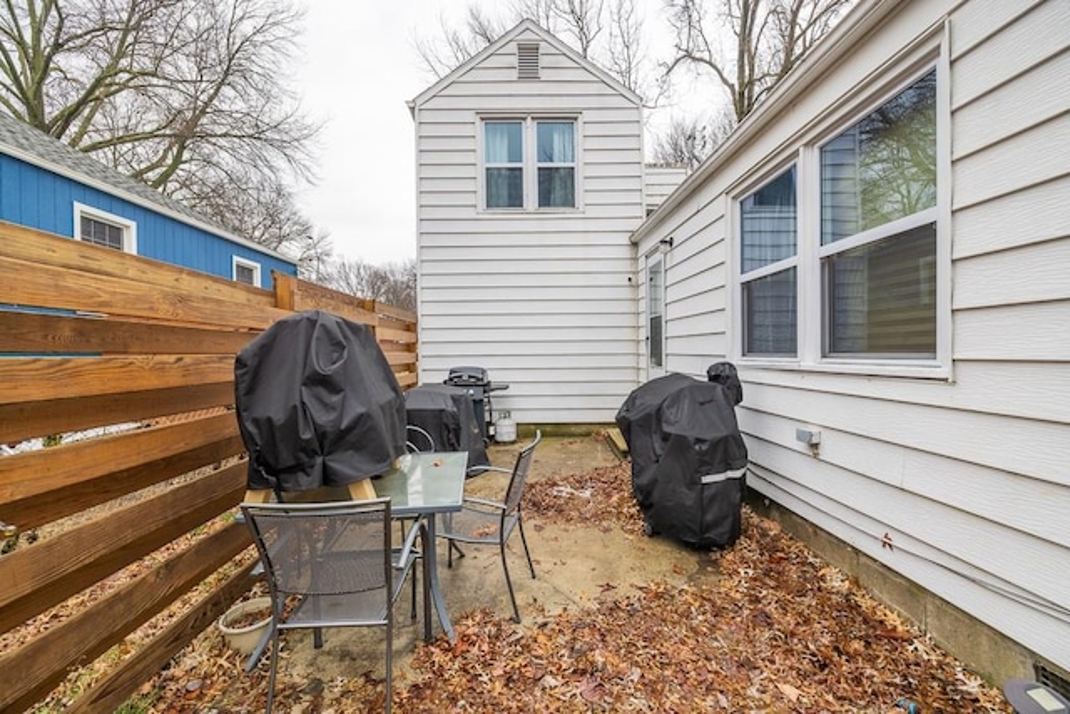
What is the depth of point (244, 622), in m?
2.354
